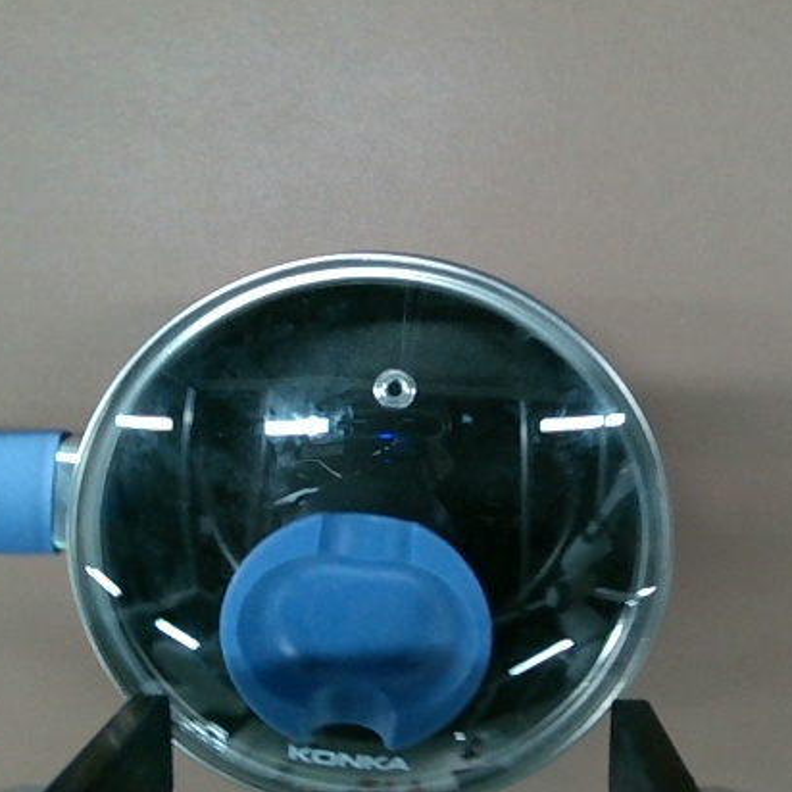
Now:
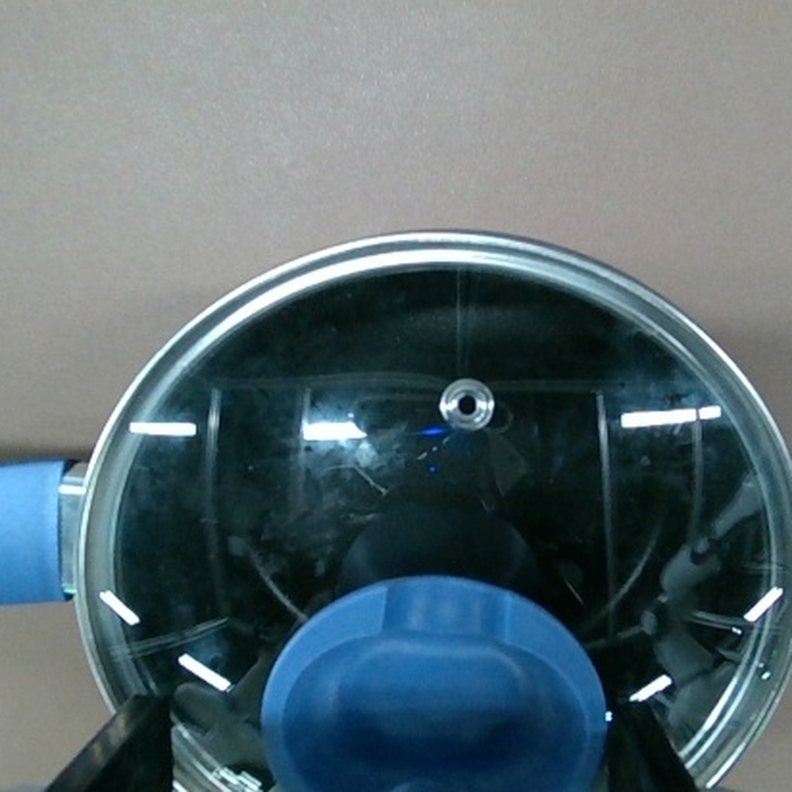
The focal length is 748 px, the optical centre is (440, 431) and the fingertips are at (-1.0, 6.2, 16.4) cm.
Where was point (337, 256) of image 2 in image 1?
[296, 269]
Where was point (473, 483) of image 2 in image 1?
[412, 475]
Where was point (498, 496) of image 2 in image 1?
[432, 485]
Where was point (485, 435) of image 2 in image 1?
[423, 438]
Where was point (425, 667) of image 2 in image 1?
[352, 587]
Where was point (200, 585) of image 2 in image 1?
[174, 559]
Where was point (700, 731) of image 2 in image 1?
[587, 677]
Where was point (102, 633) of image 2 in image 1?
[92, 600]
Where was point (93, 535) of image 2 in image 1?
[83, 505]
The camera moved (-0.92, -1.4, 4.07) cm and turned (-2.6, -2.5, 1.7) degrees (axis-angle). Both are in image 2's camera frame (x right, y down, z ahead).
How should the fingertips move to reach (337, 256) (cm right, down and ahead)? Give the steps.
Match in image 1: (296, 269)
Lens distortion: small
Corrected for the turn = (296, 269) rotated by (2.6, 2.5, -1.7) degrees = (323, 238)
Disparity in y = 238 - 256 = -18 px
Pixels from centre = 238 - 431 = -193 px
Depth = (focal length * move down - pixels from centre * move ahead) / disparity = (748 * (-1.4) - (-193) * 4.07) / (-18) = (-1047.2 - (-785.51)) / (-18) = -261.69 / (-18) = 14.5 cm
Right of the camera = (x - centre x) * depth / focal length = (337 - 440) * 14.5 / 748 = -2.0 cm
Down from the camera = (y - centre y) * depth / focal length = (256 - 431) * 14.5 / 748 = -3.4 cm
Offset = (right, down, depth) - fingertips = (-2.0, -3.4, 14.5) - (-1.0, 6.2, 16.4) = (-1.0, -9.6, -1.9) cm
Between the fingers? no
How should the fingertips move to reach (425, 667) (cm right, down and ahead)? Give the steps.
Match in image 1: (352, 587)
Lens distortion: small
Corrected for the turn = (352, 587) rotated by (2.6, 2.5, -1.7) degrees = (390, 553)
Disparity in y = 553 - 667 = -114 px
Pixels from centre = 553 - 431 = 122 px
Depth = (focal length * move down - pixels from centre * move ahead) / disparity = (748 * (-1.4) - 122 * 4.07) / (-114) = (-1047.2 - 496.54) / (-114) = -1543.74 / (-114) = 13.5 cm
Right of the camera = (x - centre x) * depth / focal length = (425 - 440) * 13.5 / 748 = -0.3 cm
Down from the camera = (y - centre y) * depth / focal length = (667 - 431) * 13.5 / 748 = 4.3 cm
Offset = (right, down, depth) - fingertips = (-0.3, 4.3, 13.5) - (-1.0, 6.2, 16.4) = (0.7, -1.9, -2.9) cm
Between the fingers? no
